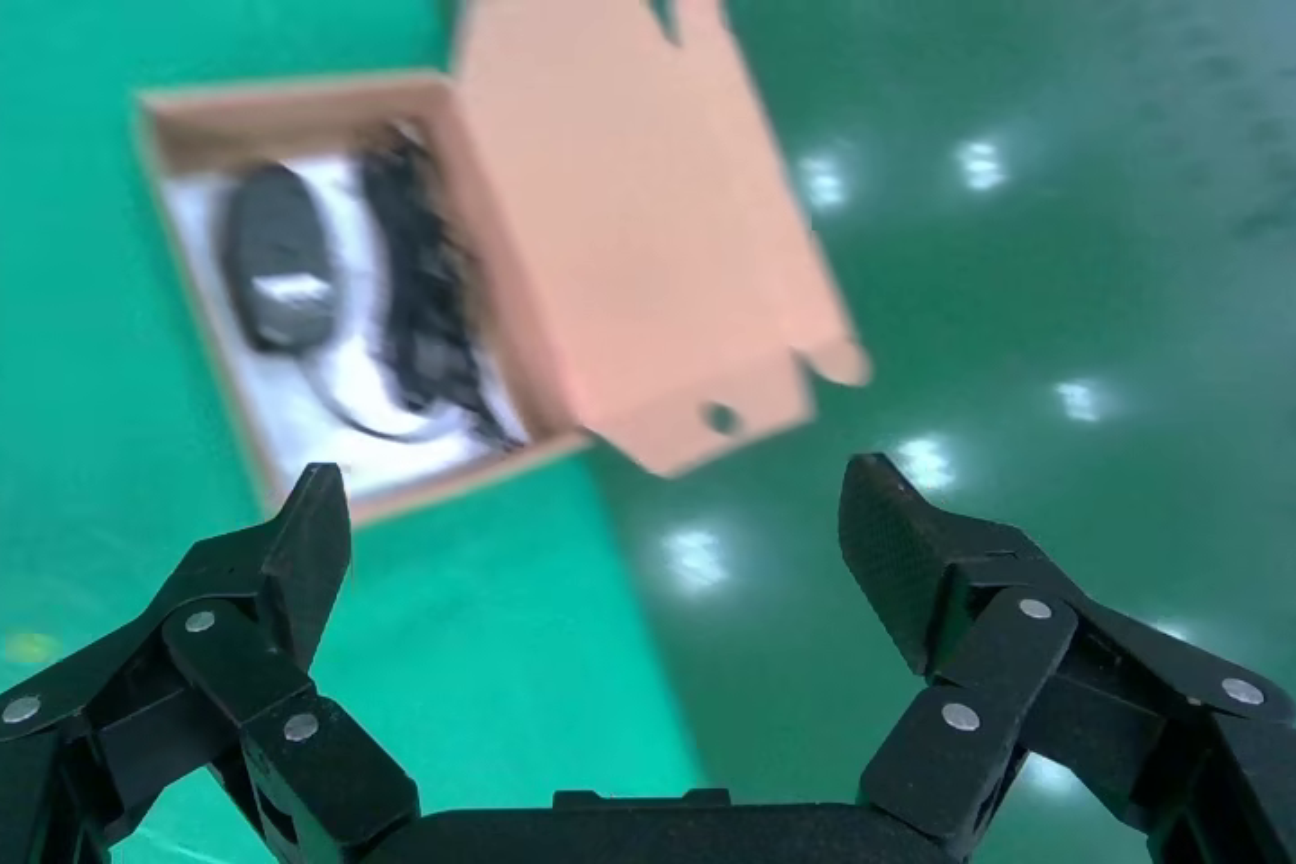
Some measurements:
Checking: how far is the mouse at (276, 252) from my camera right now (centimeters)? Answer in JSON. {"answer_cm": 44.8}
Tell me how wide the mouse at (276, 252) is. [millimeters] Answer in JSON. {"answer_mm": 60}
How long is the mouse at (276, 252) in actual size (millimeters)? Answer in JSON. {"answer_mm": 111}
